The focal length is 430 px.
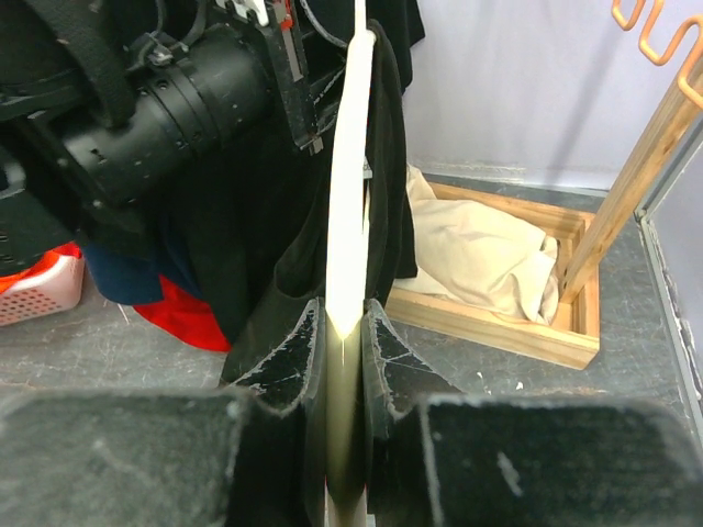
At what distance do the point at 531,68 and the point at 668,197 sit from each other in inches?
12.57

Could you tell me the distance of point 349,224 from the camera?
0.459 ft

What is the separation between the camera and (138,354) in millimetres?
555

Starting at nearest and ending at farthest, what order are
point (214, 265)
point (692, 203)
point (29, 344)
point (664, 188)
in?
point (214, 265) < point (29, 344) < point (692, 203) < point (664, 188)

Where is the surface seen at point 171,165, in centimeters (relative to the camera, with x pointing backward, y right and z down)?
(-22.0, -9.2, -5.1)

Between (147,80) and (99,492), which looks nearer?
(99,492)

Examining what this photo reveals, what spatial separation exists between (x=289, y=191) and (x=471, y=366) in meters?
0.306

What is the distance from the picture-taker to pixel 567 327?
55.6cm

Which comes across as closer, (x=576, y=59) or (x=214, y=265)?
(x=214, y=265)

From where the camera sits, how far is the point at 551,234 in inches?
25.64

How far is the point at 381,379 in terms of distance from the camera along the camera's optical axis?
81 mm

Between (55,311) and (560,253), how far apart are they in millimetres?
725

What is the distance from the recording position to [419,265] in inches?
22.07

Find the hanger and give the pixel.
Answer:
[349,165]

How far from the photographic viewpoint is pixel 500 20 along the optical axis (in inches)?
22.94

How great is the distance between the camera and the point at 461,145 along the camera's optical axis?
0.738 m

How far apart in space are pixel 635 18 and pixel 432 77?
398 mm

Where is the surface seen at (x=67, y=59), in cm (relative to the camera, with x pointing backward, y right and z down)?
(-16.8, -11.3, -8.1)

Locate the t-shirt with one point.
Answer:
(387,187)
